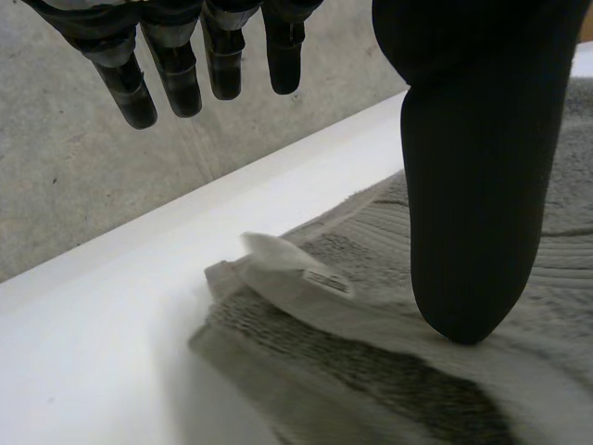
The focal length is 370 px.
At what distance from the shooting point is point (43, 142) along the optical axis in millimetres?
504

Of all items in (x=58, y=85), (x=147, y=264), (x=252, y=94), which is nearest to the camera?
(x=147, y=264)

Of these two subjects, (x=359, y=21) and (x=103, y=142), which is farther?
(x=359, y=21)

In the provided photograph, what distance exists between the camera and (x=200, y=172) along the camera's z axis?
24.49 inches

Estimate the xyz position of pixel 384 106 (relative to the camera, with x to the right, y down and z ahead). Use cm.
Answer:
(17.6, -24.3, 73.7)

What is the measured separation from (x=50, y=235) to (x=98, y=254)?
120mm

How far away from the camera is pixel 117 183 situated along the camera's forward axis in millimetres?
560

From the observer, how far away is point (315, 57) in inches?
27.03

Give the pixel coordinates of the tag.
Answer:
(326, 281)

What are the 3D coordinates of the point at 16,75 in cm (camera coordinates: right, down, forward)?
(-37.1, -19.8, 47.5)

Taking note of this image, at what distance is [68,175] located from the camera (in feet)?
1.73

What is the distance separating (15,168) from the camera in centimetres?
49.4

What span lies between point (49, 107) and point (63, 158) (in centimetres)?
7.2

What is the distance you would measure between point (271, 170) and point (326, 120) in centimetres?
22.3

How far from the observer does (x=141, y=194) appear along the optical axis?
1.907ft

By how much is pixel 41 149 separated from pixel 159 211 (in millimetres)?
178

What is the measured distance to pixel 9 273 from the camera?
0.51m

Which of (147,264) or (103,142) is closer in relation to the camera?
(147,264)
